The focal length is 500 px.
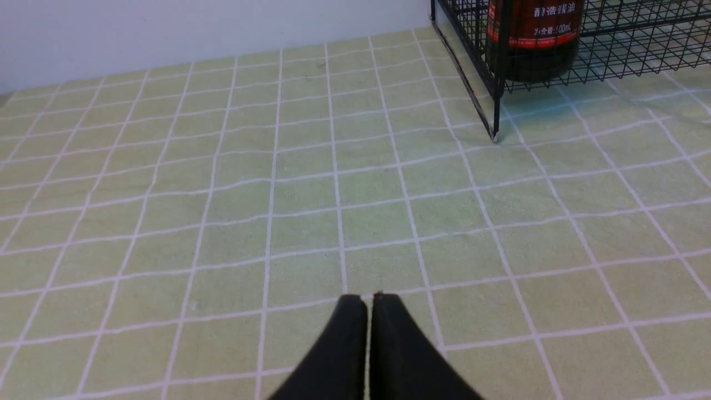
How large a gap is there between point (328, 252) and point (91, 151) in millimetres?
256

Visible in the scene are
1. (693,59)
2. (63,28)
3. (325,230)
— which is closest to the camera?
(325,230)

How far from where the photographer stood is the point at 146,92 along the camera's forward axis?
1.691 feet

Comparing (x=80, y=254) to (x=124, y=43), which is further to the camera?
(x=124, y=43)

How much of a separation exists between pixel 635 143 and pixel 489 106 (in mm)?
114

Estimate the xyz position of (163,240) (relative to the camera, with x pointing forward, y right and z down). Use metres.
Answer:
(0.347, -0.134, 0.024)

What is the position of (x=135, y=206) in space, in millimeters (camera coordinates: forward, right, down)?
(377, -167, 0)

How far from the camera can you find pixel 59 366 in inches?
10.96

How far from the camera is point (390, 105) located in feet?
1.469

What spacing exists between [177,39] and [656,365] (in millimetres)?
519

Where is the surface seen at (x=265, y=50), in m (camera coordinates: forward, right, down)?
(0.561, -0.104, -0.174)

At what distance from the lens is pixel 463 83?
460mm

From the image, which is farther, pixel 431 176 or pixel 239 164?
pixel 239 164

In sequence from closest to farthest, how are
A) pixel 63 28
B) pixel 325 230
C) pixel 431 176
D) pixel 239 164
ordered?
pixel 325 230
pixel 431 176
pixel 239 164
pixel 63 28

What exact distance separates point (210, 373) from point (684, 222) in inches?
11.52

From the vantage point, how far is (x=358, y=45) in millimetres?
547

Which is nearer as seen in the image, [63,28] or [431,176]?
[431,176]

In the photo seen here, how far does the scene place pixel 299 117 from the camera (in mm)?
449

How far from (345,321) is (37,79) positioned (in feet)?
1.956

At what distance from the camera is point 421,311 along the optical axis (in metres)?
0.282

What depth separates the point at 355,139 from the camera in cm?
41.4

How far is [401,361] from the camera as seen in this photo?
0.278 ft

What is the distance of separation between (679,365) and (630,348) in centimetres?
2.2
